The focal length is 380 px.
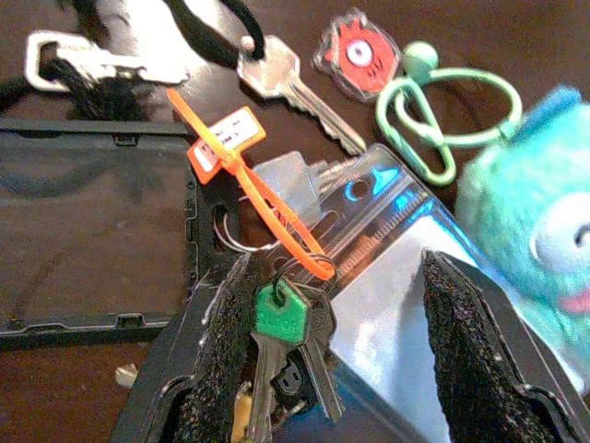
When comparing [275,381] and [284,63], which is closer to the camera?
[275,381]

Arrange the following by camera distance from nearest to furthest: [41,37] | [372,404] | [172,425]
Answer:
[172,425] < [372,404] < [41,37]

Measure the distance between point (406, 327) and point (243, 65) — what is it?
115 millimetres

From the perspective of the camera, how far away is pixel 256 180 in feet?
0.392

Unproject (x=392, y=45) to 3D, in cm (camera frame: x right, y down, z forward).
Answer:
(4.2, -7.7, 16.5)

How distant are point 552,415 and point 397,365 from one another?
49 millimetres

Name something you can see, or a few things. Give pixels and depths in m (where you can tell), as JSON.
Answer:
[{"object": "red charm", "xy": [355, 51], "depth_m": 0.162}, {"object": "orange tag", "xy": [221, 148], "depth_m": 0.120}, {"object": "green ring", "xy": [451, 111]}, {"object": "green-capped key", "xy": [277, 314], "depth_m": 0.110}]

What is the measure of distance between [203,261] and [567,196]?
4.62 inches

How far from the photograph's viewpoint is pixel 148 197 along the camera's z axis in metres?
0.135

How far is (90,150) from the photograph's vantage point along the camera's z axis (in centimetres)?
13.4

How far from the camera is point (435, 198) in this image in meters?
0.123

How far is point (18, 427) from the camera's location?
0.116m

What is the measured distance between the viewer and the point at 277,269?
12.3cm

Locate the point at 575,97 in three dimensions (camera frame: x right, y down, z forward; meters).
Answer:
(0.090, -0.040, 0.121)

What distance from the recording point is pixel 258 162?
0.482 ft

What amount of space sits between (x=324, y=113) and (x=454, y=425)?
11.7 centimetres

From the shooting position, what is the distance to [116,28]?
144 mm

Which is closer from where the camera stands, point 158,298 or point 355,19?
point 158,298
